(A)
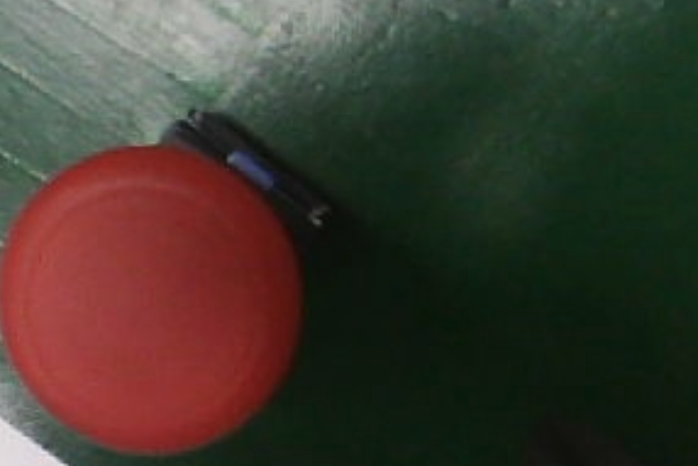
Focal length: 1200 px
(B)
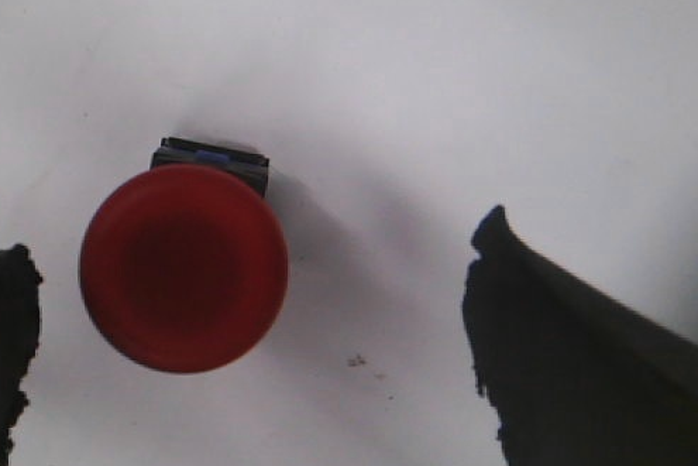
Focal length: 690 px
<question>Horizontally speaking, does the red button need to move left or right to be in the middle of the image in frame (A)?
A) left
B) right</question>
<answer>B)</answer>
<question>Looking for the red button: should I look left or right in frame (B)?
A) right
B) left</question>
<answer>B)</answer>
